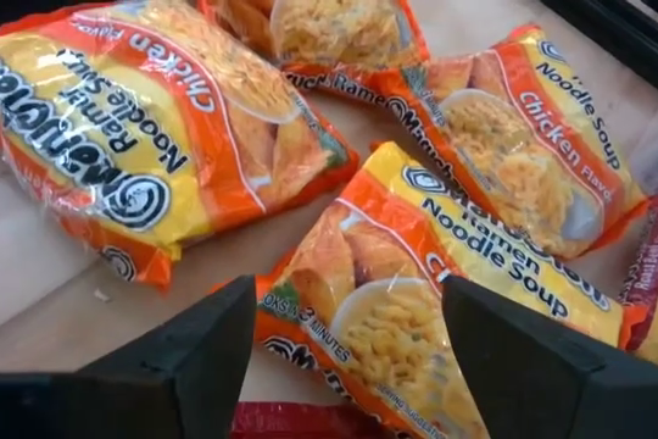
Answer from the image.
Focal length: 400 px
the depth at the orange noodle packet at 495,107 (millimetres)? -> 192 millimetres
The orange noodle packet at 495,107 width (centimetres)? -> 12.1 centimetres
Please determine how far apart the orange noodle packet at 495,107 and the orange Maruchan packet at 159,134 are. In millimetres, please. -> 155 millimetres
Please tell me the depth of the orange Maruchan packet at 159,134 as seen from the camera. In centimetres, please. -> 13.3 centimetres
